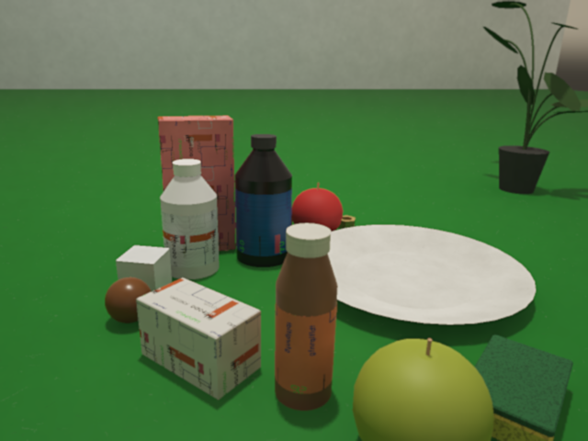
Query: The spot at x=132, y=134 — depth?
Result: 58.0 inches
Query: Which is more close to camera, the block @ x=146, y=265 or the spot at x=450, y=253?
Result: the block @ x=146, y=265
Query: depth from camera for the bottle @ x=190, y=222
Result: 19.6 inches
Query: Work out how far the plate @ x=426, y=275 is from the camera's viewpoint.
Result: 21.0 inches
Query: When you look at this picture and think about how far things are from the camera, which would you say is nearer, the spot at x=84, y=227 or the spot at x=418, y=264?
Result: the spot at x=418, y=264
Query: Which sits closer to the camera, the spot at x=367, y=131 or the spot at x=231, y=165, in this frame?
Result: the spot at x=231, y=165
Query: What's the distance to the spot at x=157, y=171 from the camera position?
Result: 39.7 inches
